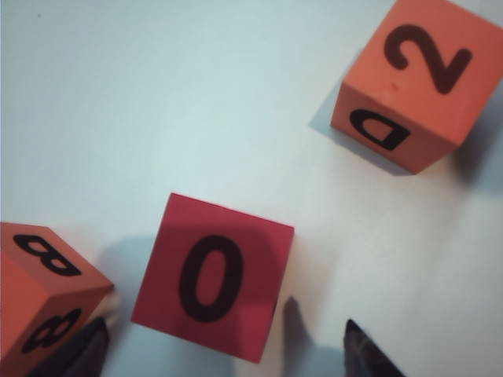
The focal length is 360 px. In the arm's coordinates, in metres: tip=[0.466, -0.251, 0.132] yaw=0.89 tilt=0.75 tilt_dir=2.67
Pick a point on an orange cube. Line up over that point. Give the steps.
Orange cube: pixel (416, 89)
Going straight down, the gripper lands at: (250, 315)
Offset right in the picture ~ 0.062 m
Offset up in the picture ~ 0.085 m
Picture right, in the arm's axes = (cos(yaw), sin(yaw)) = (cos(0.89), sin(0.89)) = (0.629, 0.777)
Picture up, in the arm's axes = (-sin(yaw), cos(yaw)) = (-0.777, 0.629)
Move = offset right * picture right + offset up * picture up = 0.062 * (0.629, 0.777) + 0.085 * (-0.777, 0.629) = (-0.027, 0.102) m
New position = tip + move = (0.466, -0.251) + (-0.027, 0.102) = (0.439, -0.149) m
Distance to move = sqrt((-0.027)**2 + 0.102**2) = 0.106 m
Lined up before moving (within 0.02 m)? 0.106 >= 0.02, so no
